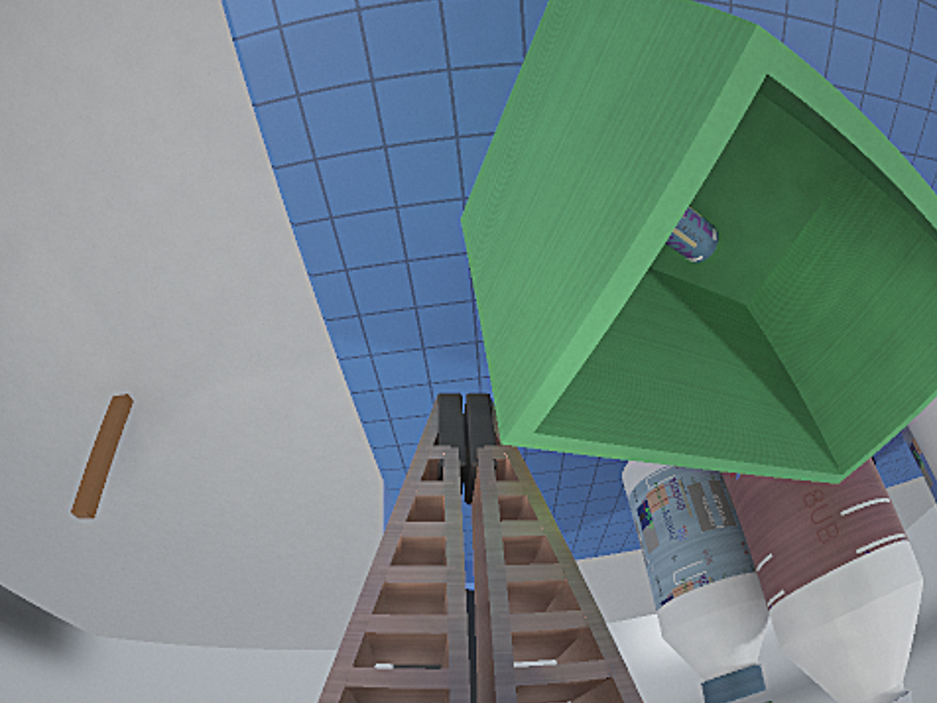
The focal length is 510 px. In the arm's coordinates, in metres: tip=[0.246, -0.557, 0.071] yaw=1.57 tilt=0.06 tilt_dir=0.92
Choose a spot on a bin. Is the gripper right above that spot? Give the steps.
Bin: at (782, 286)
Spot straight below the gripper: (445, 276)
Offset right in the image ≈ 0.123 m
Offset up in the image ≈ 0.011 m
Image right, in the arm's axes = (cos(yaw), sin(yaw)) = (cos(1.57), sin(1.57)) = (0.001, 1.000)
Image up, in the arm's axes = (-sin(yaw), cos(yaw)) = (-1.000, 0.001)
Move = offset right × image right + offset up × image up = 0.123 × (0.001, 1.000) + 0.011 × (-1.000, 0.001) = (-0.011, 0.123) m
Goal = tip + move = (0.246, -0.557) + (-0.011, 0.123) = (0.235, -0.434) m
Distance to move = √((-0.011)² + 0.123²) = 0.123 m
Lined up (within 0.02 m)? 0.123 ≥ 0.02, so no
